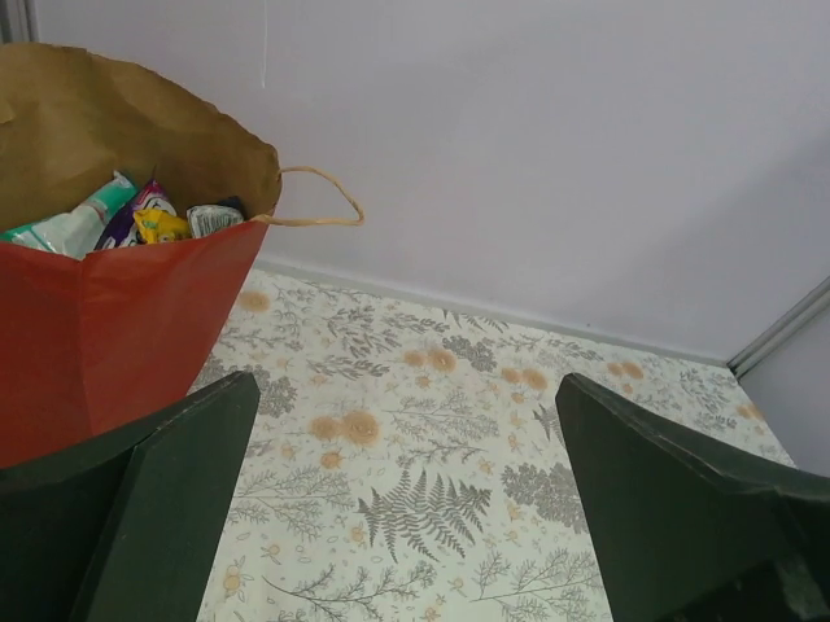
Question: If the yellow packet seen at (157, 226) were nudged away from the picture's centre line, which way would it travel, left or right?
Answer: Left.

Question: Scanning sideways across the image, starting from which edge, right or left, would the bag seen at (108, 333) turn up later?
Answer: Right.

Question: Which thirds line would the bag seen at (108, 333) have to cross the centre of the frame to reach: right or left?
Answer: Right.

